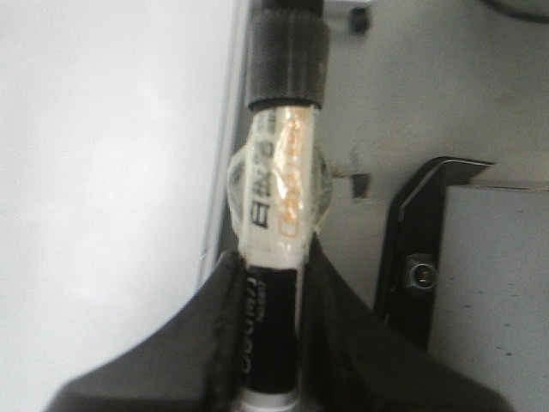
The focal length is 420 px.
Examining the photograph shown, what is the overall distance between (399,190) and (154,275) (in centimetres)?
77.9

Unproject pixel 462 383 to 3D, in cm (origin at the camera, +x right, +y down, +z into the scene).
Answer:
(2.9, 3.0, 6.5)

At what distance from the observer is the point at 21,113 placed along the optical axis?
1.002 ft

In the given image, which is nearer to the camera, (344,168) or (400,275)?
(400,275)

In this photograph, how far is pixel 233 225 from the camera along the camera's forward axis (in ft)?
0.382

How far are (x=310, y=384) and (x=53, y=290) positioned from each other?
0.276m

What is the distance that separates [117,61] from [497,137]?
0.940m

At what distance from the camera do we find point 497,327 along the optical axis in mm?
620

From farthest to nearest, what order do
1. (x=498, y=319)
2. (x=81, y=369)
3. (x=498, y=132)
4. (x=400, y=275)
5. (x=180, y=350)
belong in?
(x=498, y=132) > (x=400, y=275) > (x=498, y=319) > (x=81, y=369) > (x=180, y=350)

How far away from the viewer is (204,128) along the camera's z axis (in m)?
0.383

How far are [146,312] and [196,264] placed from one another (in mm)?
64

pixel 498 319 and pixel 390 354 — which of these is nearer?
pixel 390 354

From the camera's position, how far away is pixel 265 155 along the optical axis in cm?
10.5

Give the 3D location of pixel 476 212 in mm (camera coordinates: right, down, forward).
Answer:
(344, 44, 724)

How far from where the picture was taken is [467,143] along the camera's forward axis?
1009 mm

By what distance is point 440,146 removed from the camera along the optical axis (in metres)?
1.014

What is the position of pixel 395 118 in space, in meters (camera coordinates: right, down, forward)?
(0.295, -0.169, 1.038)

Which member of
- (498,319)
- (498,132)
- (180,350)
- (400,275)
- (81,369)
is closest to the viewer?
(180,350)

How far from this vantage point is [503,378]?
58.6cm

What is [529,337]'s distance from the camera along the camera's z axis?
55.4 centimetres

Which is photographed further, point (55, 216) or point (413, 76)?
point (413, 76)

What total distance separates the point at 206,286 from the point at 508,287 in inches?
25.01

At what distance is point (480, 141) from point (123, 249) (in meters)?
0.925
